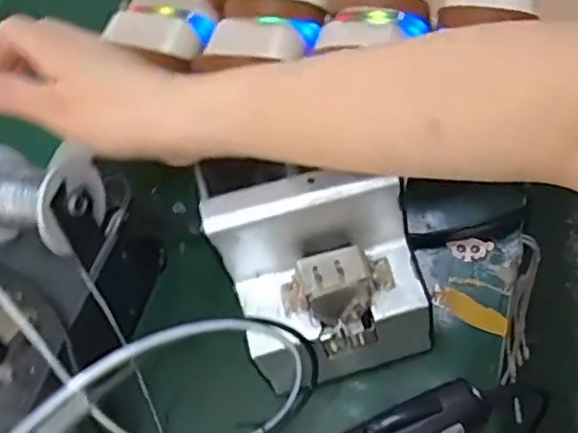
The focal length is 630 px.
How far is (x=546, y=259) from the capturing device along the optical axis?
4.038ft

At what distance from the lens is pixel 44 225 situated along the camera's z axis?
0.455 metres

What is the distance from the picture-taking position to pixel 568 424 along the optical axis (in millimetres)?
1061

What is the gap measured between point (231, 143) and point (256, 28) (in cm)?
22.8

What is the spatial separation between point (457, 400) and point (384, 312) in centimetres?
7.9

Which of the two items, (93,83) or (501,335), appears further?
(501,335)

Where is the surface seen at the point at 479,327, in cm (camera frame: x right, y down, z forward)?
(15.2, 8.8, 48.2)

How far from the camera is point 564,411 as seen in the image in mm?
1078

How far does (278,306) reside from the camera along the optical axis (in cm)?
42.9

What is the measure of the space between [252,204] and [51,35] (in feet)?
0.477

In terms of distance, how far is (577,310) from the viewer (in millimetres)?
1196

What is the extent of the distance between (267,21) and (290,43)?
0.025 meters

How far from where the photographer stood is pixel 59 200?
0.463 meters

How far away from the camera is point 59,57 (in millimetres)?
401

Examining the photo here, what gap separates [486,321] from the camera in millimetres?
481

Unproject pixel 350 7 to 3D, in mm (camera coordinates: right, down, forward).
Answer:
(58, -175, 573)

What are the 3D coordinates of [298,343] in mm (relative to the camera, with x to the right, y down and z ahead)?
(8, 82, 408)

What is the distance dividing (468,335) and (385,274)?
10.2 centimetres

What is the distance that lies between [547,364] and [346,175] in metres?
0.941

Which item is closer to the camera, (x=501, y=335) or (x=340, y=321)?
(x=340, y=321)
